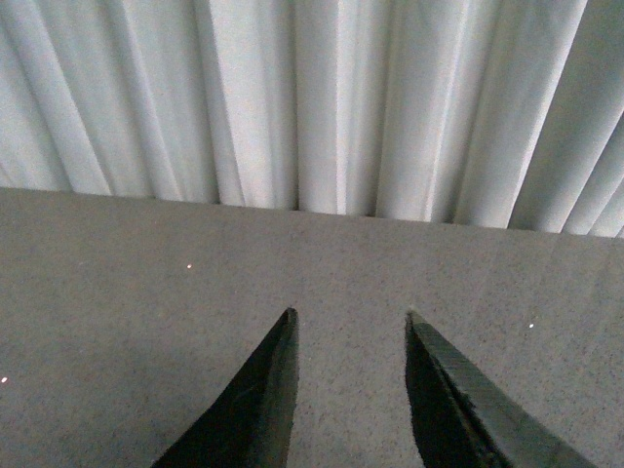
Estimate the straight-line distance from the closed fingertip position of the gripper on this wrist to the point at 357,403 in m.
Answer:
0.283

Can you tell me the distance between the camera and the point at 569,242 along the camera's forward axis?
59.5 cm

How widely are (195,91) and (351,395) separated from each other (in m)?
0.464

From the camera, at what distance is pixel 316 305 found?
18.31 inches

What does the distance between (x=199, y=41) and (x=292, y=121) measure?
0.163 metres

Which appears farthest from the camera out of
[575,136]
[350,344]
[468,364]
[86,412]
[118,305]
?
[575,136]

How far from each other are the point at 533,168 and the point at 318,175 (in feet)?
1.047

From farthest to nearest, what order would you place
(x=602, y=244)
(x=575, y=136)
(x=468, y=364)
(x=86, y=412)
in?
(x=602, y=244) → (x=575, y=136) → (x=86, y=412) → (x=468, y=364)

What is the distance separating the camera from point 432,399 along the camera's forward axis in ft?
0.253

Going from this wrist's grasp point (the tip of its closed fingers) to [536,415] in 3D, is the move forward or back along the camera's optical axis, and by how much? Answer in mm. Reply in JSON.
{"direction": "forward", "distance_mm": 241}

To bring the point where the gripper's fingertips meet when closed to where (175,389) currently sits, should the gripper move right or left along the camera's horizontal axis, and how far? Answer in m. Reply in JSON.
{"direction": "left", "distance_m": 0.137}

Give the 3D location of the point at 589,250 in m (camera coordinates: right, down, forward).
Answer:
(0.417, 0.016, 0.578)

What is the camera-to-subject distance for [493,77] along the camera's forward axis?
49.9 centimetres

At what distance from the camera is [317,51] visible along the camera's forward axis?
1.606 ft

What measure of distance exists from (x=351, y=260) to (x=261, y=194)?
0.668ft

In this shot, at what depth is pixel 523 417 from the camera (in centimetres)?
6.4

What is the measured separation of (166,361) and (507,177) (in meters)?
0.503

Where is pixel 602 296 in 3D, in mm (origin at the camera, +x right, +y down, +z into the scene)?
(368, 72, 488)

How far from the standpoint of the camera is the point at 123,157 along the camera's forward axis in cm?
65.4

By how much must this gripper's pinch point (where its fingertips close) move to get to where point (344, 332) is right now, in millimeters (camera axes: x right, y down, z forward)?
(27, 81, 326)

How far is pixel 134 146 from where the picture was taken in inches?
25.15

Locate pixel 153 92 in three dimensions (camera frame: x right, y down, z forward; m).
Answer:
(-0.226, -0.211, 0.553)

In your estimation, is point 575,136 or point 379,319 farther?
point 575,136

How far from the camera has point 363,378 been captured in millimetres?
376

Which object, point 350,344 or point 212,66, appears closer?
point 350,344

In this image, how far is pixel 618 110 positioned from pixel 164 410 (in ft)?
2.010

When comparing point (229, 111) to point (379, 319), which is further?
point (229, 111)
